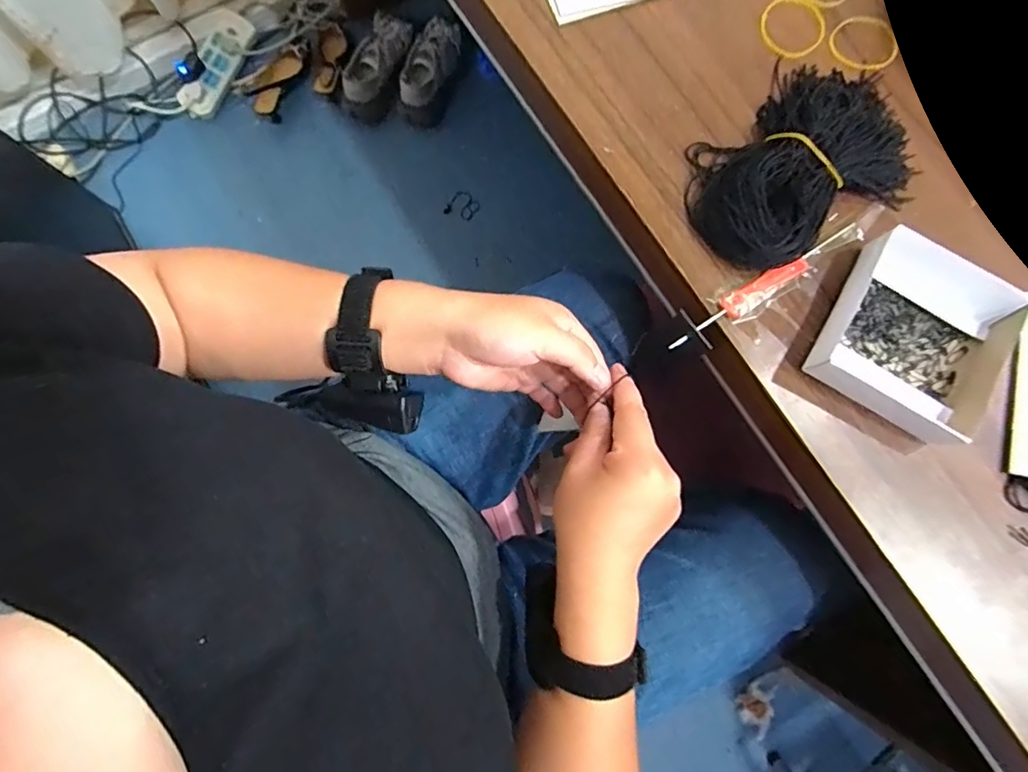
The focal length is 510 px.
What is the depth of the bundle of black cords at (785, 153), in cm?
34.5
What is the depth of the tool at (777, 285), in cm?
33.9
